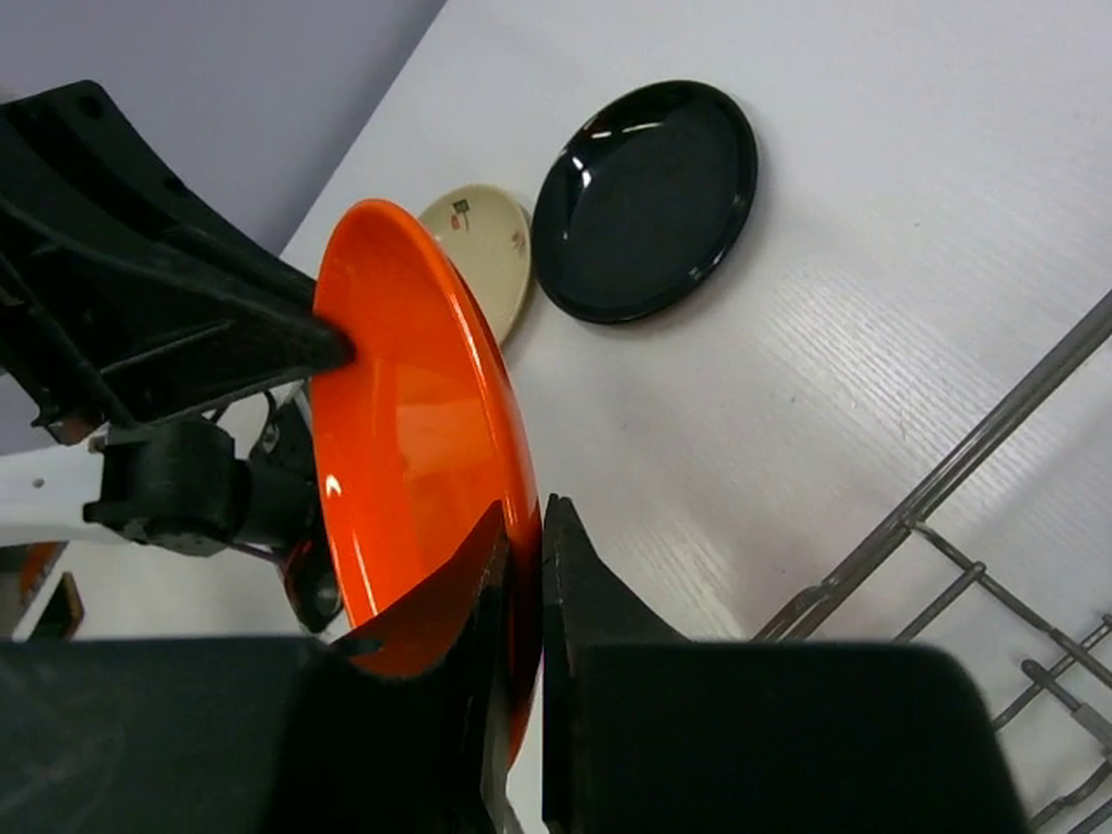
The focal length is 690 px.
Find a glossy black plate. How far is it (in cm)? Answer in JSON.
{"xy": [647, 195], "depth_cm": 40.3}
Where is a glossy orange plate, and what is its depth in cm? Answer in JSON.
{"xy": [419, 435], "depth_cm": 20.6}
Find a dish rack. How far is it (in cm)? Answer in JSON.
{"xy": [808, 608], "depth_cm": 29.9}
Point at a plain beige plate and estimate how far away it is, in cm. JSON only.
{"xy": [480, 226], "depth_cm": 48.6}
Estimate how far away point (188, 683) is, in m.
0.032
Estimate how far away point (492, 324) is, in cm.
45.7
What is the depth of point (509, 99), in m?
0.507
